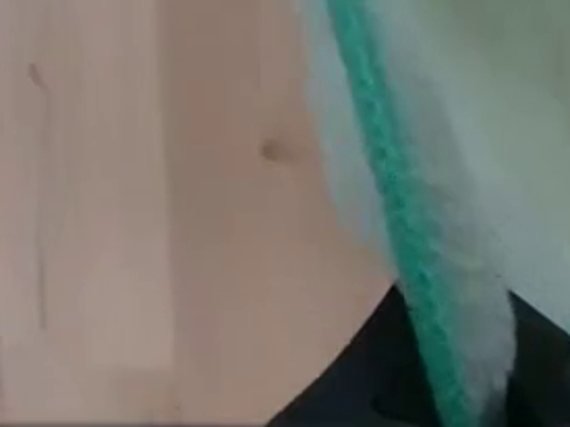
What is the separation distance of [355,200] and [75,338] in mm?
154

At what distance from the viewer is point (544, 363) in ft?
0.224

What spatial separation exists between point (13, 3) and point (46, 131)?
2.44 inches

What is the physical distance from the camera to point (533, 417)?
0.203 feet

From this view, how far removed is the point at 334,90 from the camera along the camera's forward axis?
28.9 centimetres

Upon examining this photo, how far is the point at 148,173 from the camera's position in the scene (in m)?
0.321

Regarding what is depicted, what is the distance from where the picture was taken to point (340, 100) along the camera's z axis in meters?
0.289

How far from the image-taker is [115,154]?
0.326m

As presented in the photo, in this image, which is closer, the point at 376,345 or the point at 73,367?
the point at 376,345

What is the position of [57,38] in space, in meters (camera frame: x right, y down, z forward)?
(-0.104, -0.082, 0.328)

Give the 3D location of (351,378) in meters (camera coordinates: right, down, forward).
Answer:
(0.007, 0.016, 0.068)

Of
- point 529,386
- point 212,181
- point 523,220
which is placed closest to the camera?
point 529,386

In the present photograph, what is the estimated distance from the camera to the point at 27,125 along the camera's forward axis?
0.338 m

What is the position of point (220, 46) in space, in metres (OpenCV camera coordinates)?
(-0.027, -0.074, 0.303)

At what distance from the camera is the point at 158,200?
0.321 meters

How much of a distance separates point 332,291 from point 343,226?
29mm

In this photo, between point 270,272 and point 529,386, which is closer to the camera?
point 529,386

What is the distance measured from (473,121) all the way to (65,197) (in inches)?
7.65

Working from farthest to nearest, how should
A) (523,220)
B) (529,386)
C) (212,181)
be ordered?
1. (212,181)
2. (523,220)
3. (529,386)

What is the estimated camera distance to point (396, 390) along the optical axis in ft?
0.210

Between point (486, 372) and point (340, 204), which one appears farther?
point (340, 204)

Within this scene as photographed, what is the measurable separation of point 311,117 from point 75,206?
123 millimetres

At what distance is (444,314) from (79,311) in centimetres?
28.3
